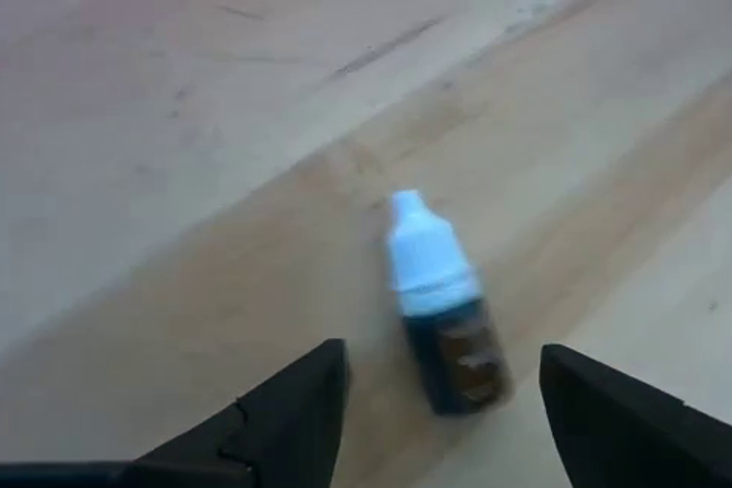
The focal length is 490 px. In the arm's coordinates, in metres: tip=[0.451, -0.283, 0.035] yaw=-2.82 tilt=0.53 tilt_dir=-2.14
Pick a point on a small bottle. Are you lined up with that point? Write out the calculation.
Small bottle: pixel (441, 319)
Where the gripper would land: (444, 361)
Error right in the picture ≈ -0.006 m
Error up in the picture ≈ 0.010 m
Picture right, in the arm's axes = (cos(yaw), sin(yaw)) = (cos(-2.82), sin(-2.82)) = (-0.949, -0.316)
Picture up, in the arm's axes = (-sin(yaw), cos(yaw)) = (0.316, -0.949)
Move = error right × picture right + error up × picture up = -0.006 × (-0.949, -0.316) + 0.010 × (0.316, -0.949) = (0.009, -0.008) m
Goal = tip + move = (0.451, -0.283) + (0.009, -0.008) = (0.460, -0.291) m
Length of the move = √(0.009² + (-0.008)²) = 0.012 m
Lined up (within 0.02 m)? 0.012 < 0.02, so yes
